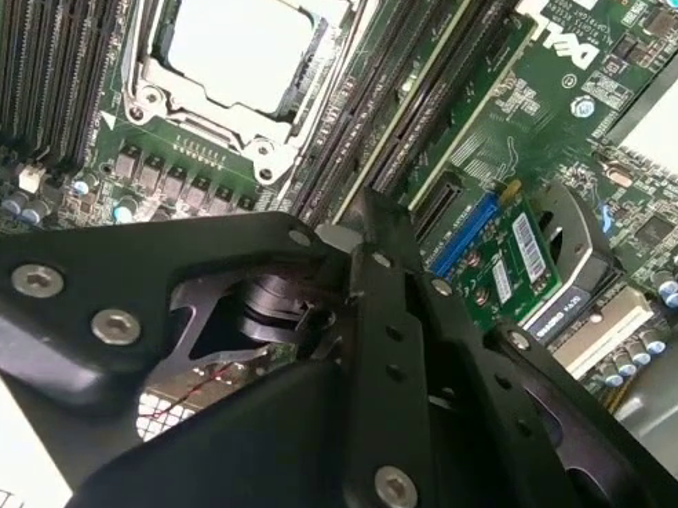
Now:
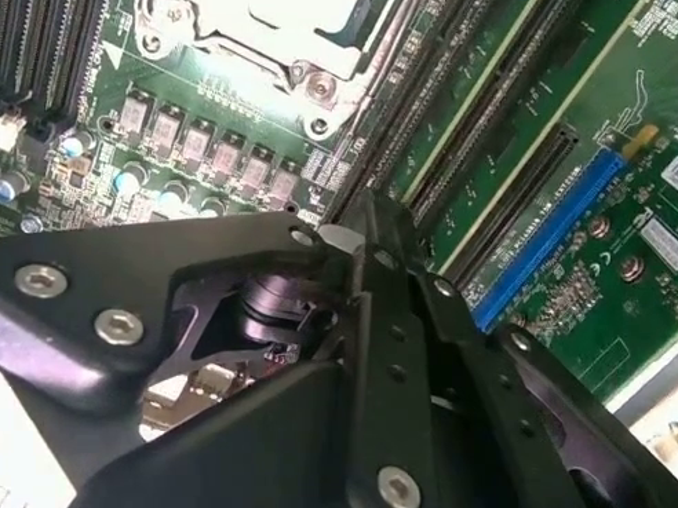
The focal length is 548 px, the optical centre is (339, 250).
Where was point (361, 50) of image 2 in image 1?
[292, 122]
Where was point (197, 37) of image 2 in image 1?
[169, 112]
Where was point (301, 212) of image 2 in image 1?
hidden
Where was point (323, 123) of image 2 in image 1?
[268, 172]
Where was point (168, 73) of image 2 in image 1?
[150, 134]
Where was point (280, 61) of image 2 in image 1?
[232, 130]
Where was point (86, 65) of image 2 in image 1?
[89, 127]
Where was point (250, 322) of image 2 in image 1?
moved
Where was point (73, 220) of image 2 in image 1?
hidden
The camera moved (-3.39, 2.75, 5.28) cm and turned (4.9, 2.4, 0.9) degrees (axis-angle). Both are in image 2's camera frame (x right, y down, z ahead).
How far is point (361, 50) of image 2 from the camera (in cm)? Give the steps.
Match in image 1: (292, 122)
Lens distortion: small
With the camera's turn undone = (292, 122) rotated by (-4.9, -2.4, -0.9) degrees = (268, 171)
Shift in y = 171 - 50 = 121 px
Pixels from centre = 171 - 250 = -79 px
Depth = (focal length * move down - pixels from centre * move ahead) / shift = (548 * 2.75 - (-79) * 5.28) / 121 = (1507 - (-417.12)) / 121 = 1924.12 / 121 = 15.9 cm
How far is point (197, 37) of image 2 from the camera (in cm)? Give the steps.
Match in image 1: (169, 112)
Lens distortion: small
With the camera's turn undone = (169, 112) rotated by (-4.9, -2.4, -0.9) degrees = (145, 162)
Shift in y = 162 - 37 = 125 px
Pixels from centre = 162 - 250 = -88 px
Depth = (focal length * move down - pixels from centre * move ahead) / shift = (548 * 2.75 - (-88) * 5.28) / 125 = (1507 - (-464.64)) / 125 = 1971.64 / 125 = 15.8 cm
